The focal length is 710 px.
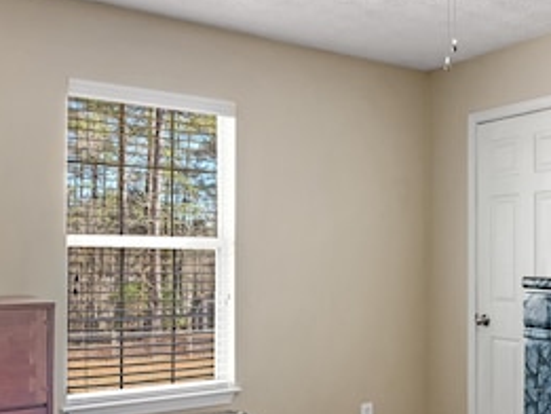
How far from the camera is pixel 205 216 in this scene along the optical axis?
3892mm

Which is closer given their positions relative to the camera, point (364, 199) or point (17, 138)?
point (17, 138)

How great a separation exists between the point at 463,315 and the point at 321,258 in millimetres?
969

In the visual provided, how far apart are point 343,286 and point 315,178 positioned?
2.19 feet

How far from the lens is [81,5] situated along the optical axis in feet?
11.6

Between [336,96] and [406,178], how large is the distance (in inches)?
28.3

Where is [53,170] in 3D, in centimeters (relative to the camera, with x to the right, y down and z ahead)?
(-103, -16, 341)

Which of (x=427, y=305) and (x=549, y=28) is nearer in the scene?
(x=549, y=28)

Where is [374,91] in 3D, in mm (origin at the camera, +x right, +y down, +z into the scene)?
(626, -707, 4459)

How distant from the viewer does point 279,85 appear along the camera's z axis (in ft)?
13.4

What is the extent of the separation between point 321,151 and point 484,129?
99cm

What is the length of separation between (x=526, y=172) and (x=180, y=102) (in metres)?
1.94

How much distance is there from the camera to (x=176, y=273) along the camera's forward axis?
3791mm

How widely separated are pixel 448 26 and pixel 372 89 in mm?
793

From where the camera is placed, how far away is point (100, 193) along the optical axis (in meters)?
3.61

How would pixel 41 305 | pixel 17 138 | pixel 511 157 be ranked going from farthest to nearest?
pixel 511 157 → pixel 17 138 → pixel 41 305

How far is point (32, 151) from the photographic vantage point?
3.37 metres

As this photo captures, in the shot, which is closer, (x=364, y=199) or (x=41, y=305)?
(x=41, y=305)

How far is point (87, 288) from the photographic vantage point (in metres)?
3.54

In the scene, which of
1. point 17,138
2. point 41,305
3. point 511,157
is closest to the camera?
point 41,305

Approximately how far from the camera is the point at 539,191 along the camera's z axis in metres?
3.87

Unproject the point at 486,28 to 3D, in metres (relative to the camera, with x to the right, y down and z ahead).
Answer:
(1.12, -0.93, 3.77)

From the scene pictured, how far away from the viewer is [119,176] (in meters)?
3.66
